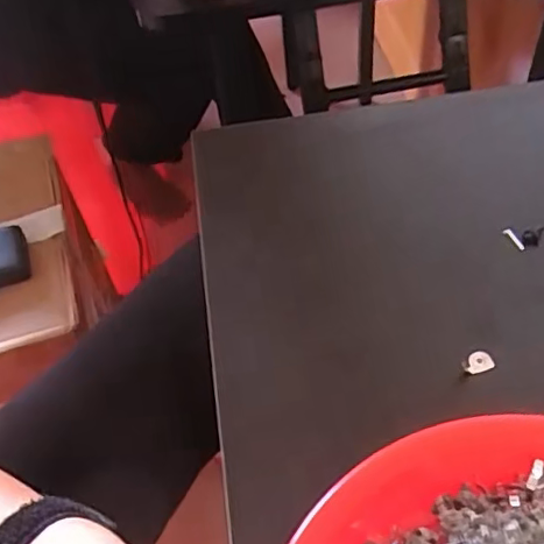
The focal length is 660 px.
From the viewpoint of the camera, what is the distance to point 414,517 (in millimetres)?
286

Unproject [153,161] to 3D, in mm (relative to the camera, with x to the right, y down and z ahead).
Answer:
(-192, -179, 1106)

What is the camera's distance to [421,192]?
418 mm

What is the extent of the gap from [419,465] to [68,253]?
0.56m

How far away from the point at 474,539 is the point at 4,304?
59.2cm

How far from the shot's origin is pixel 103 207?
1.13 meters

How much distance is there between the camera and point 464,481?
292 mm

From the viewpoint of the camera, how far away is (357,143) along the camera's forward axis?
0.44 m

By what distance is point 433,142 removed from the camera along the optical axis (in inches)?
17.09

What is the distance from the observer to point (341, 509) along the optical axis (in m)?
0.28

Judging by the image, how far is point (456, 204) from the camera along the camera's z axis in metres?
0.42

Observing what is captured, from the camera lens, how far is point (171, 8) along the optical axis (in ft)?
1.86

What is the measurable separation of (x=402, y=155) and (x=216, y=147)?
0.12 m

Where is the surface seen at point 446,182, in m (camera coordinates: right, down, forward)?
(0.113, -0.057, 0.423)

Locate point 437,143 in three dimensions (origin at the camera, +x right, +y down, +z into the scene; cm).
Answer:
(11.0, -8.3, 43.4)

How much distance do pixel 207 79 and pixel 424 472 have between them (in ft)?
2.67
